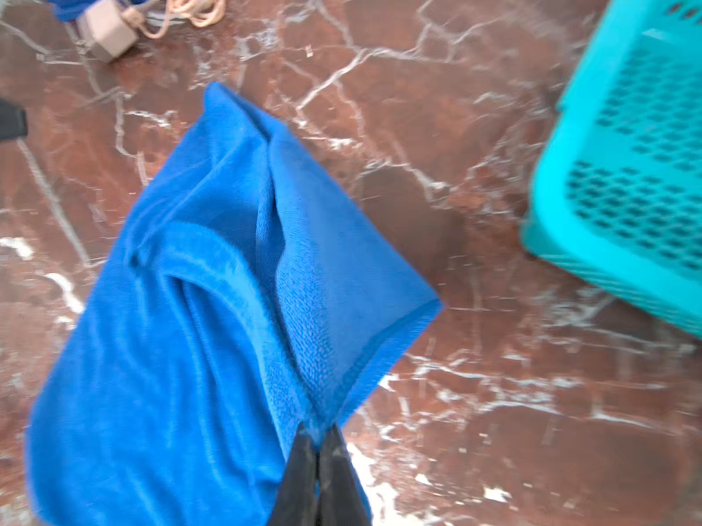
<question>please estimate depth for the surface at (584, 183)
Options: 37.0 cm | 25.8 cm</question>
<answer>25.8 cm</answer>
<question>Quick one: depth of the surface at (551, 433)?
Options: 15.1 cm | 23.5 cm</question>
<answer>23.5 cm</answer>
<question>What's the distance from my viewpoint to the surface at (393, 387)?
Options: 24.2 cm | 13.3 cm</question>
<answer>24.2 cm</answer>
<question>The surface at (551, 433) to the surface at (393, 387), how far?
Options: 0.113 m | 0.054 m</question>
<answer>0.113 m</answer>
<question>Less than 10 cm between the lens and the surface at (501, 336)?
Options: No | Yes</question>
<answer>No</answer>
